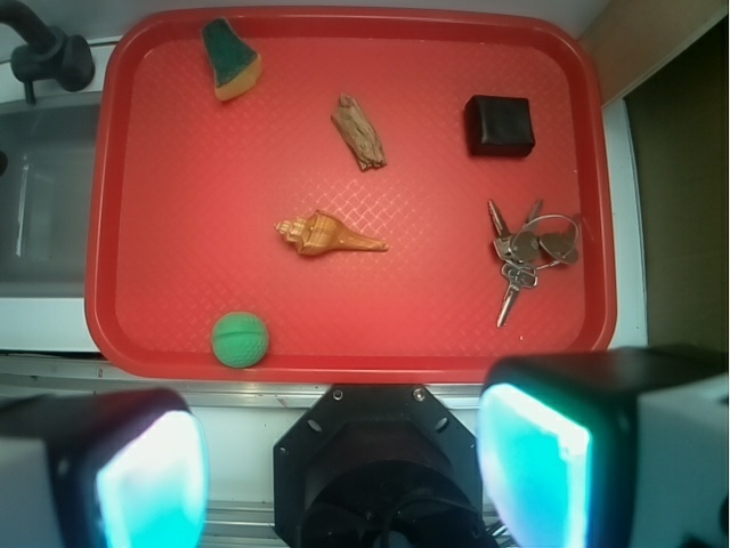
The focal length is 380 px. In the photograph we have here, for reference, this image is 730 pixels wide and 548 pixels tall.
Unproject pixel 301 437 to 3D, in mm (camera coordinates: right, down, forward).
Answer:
(-34, 121, 284)

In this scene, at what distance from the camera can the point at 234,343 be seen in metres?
0.262

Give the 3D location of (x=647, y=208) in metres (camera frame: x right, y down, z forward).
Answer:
(0.260, -0.062, 0.307)

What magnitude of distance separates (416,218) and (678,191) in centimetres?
21.0

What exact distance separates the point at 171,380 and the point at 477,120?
1.032ft

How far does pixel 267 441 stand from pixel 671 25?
423 millimetres

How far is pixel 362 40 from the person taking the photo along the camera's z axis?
31.2cm

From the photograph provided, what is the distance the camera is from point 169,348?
28.8 centimetres

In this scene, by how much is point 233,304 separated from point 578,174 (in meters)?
0.302

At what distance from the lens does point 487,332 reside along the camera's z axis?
0.961 ft

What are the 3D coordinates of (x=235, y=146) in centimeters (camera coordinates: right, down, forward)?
(-8.9, -10.7, 30.0)

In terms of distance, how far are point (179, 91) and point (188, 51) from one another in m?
0.038

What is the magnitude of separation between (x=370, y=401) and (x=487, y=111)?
241 mm

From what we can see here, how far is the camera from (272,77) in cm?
30.6

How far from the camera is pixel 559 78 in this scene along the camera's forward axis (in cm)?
31.3

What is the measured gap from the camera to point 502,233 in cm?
29.7

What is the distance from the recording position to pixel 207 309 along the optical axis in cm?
28.9

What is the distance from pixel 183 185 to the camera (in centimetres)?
29.6
